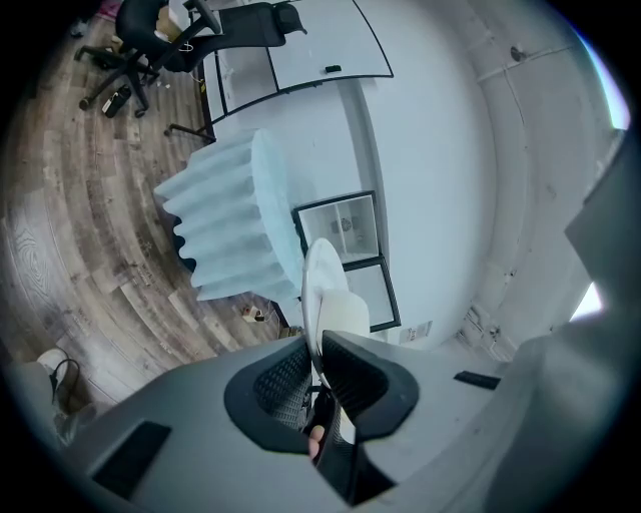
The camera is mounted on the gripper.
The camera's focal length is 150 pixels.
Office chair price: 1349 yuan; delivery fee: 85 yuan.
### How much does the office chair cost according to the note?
The office chair costs 1349 yuan.

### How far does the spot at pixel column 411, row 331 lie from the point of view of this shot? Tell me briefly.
1.948 m, roughly.

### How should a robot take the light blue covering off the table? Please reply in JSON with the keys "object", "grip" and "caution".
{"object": "light blue table covering", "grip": "pinch a loose fold near the edge", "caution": "check that nothing is resting on it, then lift slowly to avoid snagging or tearing"}

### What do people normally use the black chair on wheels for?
It is normally used for sitting, usually at a desk.

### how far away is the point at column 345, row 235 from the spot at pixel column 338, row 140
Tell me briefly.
About 0.862 m.

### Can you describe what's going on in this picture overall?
This is a fisheye view, turned on its side, of a room with a wood-look floor and pale walls. A gripper with black mesh-textured jaws is in the foreground, with a white rounded object just beyond it. Further back are a table draped in a light blue cloth, some black-framed panels against the wall, and a black office chair.

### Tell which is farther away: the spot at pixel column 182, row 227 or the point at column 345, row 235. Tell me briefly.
It's the point at column 345, row 235.

